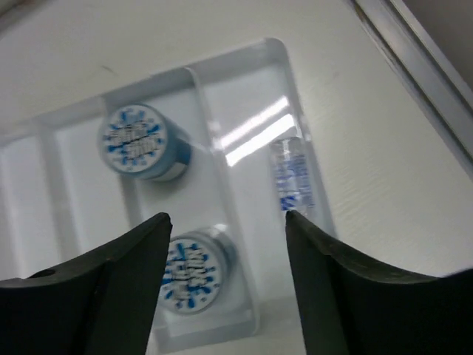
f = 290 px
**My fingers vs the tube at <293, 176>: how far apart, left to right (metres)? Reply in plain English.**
The side-to-side move that centers the gripper on the tube at <293, 176> is 0.062 metres to the right.

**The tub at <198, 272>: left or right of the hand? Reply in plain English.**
To bring the tool in line with the tub at <198, 272>, nudge it left.

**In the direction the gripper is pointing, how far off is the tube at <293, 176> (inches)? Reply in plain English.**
Along the gripper's pointing direction, the tube at <293, 176> lies ahead of the fingertips by 4.4 inches.

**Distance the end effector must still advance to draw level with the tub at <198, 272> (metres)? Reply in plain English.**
The remaining forward travel before the fingers are even with the tub at <198, 272> is 0.012 metres.

